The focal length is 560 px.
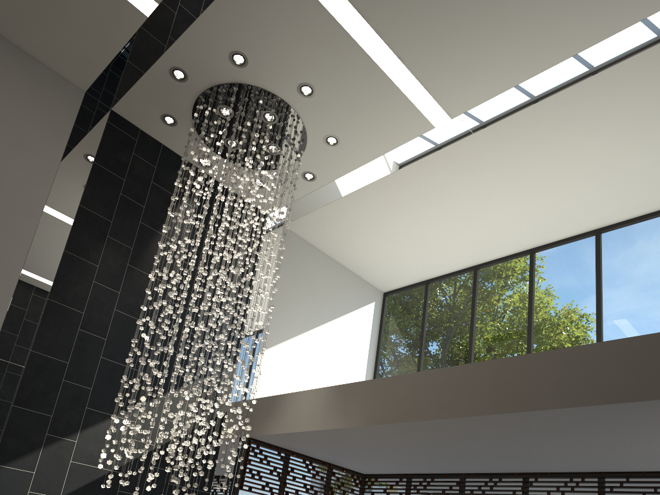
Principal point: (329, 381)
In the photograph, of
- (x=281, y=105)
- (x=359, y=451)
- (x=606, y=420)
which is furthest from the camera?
(x=359, y=451)

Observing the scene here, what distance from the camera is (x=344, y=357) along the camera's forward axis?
859 cm

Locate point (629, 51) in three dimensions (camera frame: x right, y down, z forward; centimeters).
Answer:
(257, -283, 478)

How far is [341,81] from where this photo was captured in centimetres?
549

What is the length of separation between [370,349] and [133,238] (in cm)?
415

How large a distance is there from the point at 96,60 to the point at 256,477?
494 cm

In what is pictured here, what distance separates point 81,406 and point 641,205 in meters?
6.69

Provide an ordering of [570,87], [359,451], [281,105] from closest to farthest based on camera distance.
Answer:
[570,87]
[281,105]
[359,451]

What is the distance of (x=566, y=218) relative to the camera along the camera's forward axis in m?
6.98

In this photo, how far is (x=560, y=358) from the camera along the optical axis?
172 inches

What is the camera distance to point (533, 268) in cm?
756

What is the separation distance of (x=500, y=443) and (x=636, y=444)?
1.19m

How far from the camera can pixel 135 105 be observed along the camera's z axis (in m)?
6.18

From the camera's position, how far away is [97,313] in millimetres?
5882

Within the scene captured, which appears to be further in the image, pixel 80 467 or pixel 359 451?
pixel 359 451

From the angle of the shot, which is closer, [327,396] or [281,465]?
[327,396]

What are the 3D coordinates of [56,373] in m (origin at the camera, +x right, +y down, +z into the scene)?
(-2.72, -0.07, 5.52)

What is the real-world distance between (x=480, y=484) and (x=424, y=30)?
5.04 m

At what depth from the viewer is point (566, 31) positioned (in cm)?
468

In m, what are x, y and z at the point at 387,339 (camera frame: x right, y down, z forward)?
(0.94, -0.68, 9.12)

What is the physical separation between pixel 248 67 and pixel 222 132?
69cm

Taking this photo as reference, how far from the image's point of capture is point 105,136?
6.20 meters
